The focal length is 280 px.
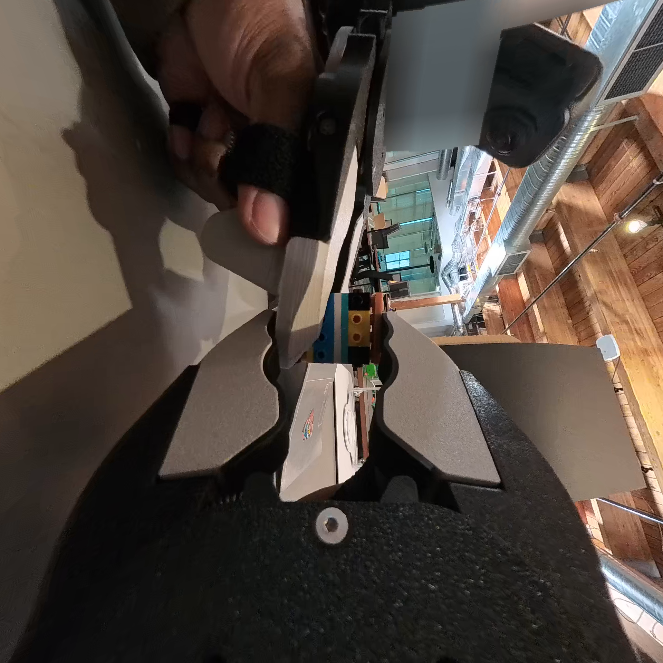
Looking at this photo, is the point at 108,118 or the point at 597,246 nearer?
the point at 108,118

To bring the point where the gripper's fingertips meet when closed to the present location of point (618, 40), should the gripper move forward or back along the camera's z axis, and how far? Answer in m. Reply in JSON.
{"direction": "forward", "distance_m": 1.666}

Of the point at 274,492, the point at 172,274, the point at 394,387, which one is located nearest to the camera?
the point at 274,492

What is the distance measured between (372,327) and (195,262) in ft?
0.39

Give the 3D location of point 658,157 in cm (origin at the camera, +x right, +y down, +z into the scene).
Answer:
(257.1, -136.3, 218.6)

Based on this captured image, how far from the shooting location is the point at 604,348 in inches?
116.73

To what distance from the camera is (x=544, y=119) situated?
0.375 ft

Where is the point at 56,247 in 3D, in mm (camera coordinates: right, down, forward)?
(-99, -30, 100)

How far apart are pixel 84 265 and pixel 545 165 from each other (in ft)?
13.11

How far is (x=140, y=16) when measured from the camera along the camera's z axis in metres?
0.11

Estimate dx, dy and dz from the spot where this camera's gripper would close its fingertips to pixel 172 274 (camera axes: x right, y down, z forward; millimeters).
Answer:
(-87, -23, 8)

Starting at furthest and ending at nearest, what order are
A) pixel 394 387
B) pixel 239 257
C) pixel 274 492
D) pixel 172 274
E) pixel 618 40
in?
pixel 618 40, pixel 172 274, pixel 239 257, pixel 394 387, pixel 274 492

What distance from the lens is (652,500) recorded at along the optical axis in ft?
10.01

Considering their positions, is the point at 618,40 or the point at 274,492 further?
the point at 618,40

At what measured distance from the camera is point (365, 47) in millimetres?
97

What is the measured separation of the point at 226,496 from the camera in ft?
0.21

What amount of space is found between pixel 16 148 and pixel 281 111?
0.293 ft

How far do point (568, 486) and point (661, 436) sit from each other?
341.3cm

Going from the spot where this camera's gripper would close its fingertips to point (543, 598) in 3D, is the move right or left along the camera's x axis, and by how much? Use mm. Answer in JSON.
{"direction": "right", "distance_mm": 33}

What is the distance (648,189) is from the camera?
2025 millimetres

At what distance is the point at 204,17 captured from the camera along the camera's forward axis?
0.340 feet

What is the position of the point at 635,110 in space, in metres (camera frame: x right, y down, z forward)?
(2.544, -1.849, 2.325)

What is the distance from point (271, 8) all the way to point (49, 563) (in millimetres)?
199

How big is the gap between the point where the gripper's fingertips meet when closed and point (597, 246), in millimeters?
4383

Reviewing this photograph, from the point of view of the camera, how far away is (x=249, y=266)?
0.12 m

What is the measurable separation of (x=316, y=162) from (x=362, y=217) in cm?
7.5

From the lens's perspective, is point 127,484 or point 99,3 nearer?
point 127,484
